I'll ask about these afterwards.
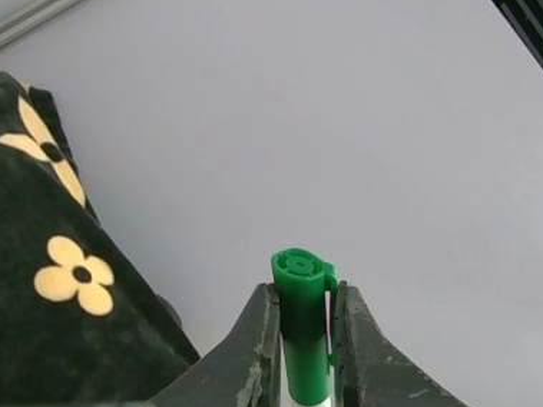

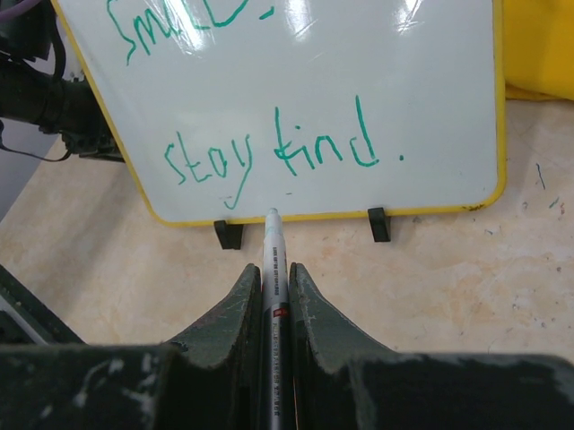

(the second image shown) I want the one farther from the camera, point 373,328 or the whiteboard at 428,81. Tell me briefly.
Probably point 373,328.
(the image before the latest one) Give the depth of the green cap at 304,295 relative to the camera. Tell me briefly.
140 millimetres.
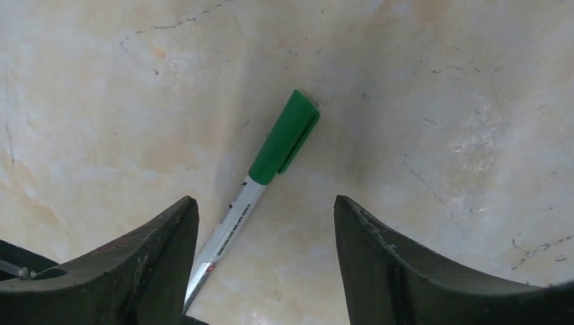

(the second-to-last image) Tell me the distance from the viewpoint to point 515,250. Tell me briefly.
Roughly 299 millimetres from the viewpoint.
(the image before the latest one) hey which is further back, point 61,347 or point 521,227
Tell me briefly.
That would be point 521,227.
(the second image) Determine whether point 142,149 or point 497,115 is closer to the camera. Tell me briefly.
Point 497,115 sits closer.
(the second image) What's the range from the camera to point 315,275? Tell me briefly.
Close to 364 millimetres.
